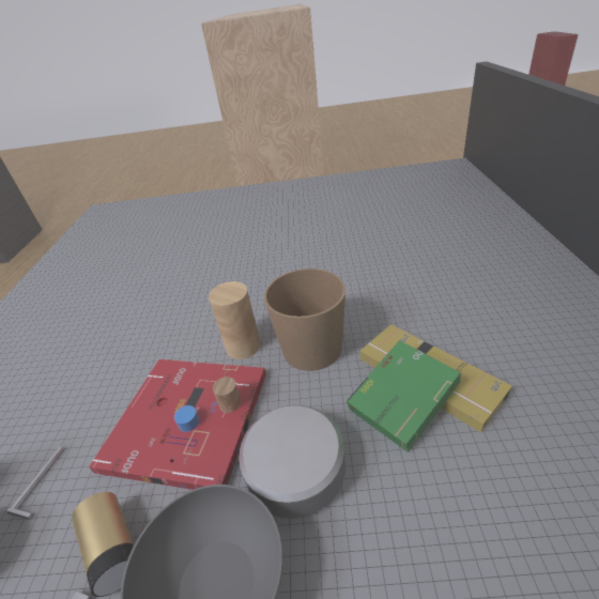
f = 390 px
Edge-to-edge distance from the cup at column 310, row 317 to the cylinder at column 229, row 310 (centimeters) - 2.1 centimetres
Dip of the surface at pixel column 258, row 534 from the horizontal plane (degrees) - 44 degrees
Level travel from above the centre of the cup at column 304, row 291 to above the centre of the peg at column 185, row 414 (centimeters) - 15.3 centimetres
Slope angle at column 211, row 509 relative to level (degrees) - 55 degrees
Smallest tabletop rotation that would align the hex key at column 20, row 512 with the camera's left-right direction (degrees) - 75 degrees
